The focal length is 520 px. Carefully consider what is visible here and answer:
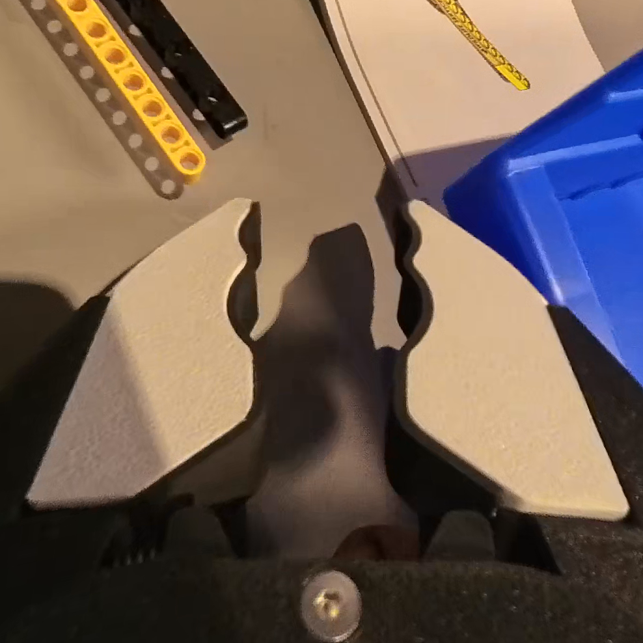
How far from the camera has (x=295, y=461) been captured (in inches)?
5.91

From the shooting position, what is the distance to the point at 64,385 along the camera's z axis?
0.259ft

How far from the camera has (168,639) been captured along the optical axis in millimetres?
53

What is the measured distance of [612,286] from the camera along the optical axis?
0.650 feet

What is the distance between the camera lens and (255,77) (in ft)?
0.527

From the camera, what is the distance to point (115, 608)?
54 millimetres

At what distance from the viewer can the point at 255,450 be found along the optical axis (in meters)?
0.080

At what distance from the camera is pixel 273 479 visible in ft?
0.483

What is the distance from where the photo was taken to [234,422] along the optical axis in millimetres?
75
